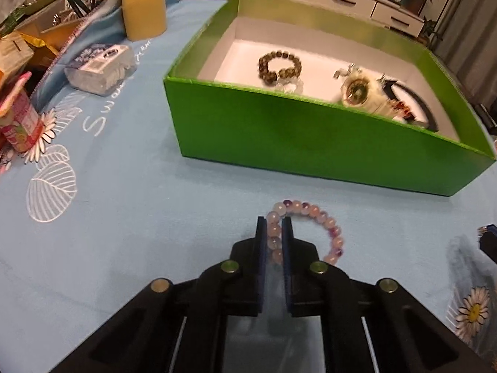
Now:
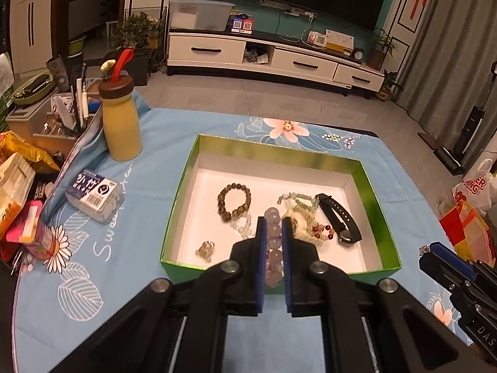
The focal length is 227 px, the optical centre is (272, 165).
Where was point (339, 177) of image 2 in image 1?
[403, 66]
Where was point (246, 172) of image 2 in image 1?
[295, 45]
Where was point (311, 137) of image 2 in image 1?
hidden
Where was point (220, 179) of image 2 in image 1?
[262, 48]
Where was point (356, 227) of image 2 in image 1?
[430, 114]
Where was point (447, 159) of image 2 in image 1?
[484, 116]
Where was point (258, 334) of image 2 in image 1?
[316, 245]
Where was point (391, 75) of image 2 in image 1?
[430, 23]
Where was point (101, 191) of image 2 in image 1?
[107, 55]
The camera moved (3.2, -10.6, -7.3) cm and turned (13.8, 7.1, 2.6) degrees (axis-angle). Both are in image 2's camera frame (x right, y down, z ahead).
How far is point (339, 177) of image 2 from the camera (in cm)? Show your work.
Same point in image 1: (403, 66)
Lens distortion: too large to triangulate
Depth by eye ~ 39.9 cm
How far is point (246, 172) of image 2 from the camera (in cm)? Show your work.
Same point in image 1: (295, 45)
Lens distortion: too large to triangulate
Depth by eye ~ 38.0 cm
